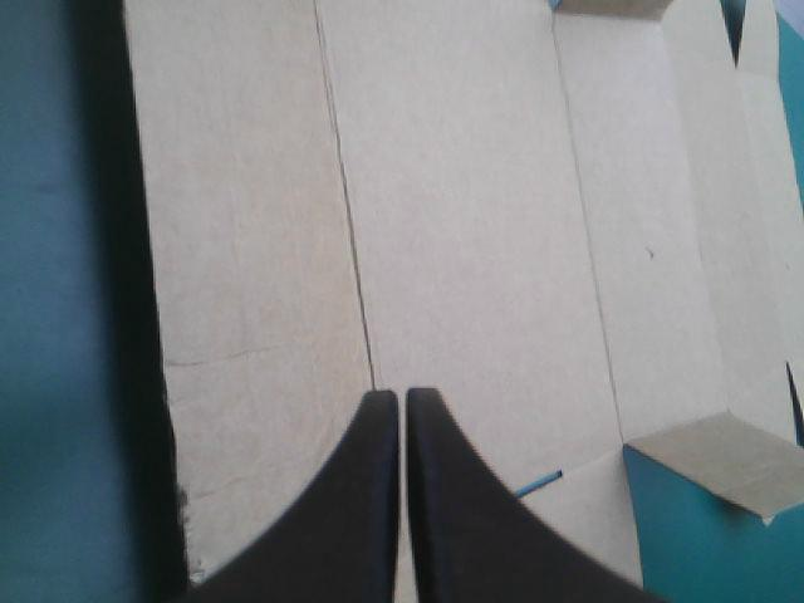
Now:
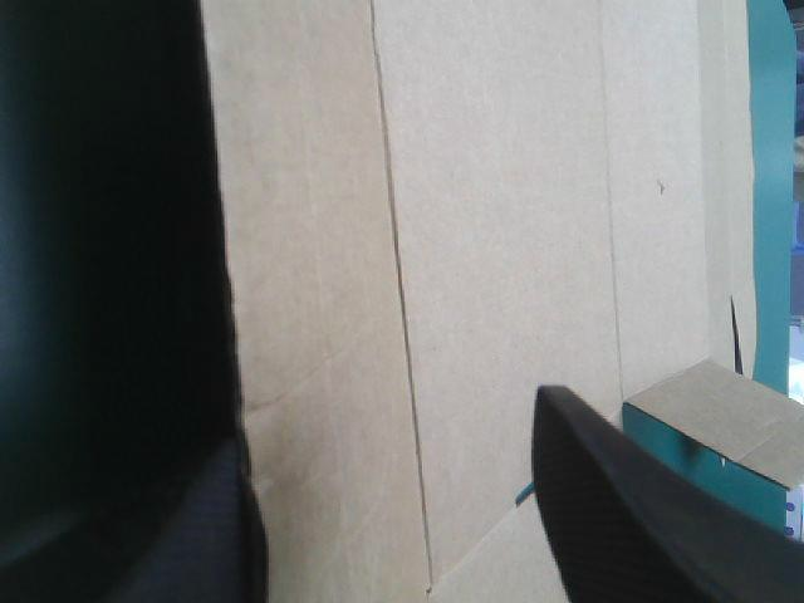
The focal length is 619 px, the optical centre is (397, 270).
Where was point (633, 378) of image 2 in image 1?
[634, 423]
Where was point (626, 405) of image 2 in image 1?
[626, 447]
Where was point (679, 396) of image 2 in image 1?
[680, 440]
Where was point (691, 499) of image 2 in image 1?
on the gripper
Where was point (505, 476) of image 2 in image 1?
hidden
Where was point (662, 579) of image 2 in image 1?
on the gripper
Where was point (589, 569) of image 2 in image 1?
on the gripper
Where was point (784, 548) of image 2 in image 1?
on the gripper
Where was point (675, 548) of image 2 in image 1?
on the gripper
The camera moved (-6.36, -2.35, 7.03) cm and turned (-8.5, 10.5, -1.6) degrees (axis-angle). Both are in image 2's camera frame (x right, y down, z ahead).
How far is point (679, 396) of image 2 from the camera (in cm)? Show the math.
In image 1: (680, 440)
Lens distortion: small
Corrected for the turn = (680, 440) rotated by (8.5, -10.5, 1.6) degrees = (543, 343)
Parallax in x = 543 − 679 = -136 px
Pixels from centre = 543 − 397 = 146 px
Depth = (focal length × move right − pixels from centre × move ahead) / parallax = (619 × (-6.36) − 146 × 7.03) / (-136) = (-3936.84 − 1026.38) / (-136) = -4963.22 / (-136) = 36.5 cm
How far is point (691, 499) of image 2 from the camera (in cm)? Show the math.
In image 1: it moves with the camera, so can't triangulate
Depth ≈ 7.8 cm
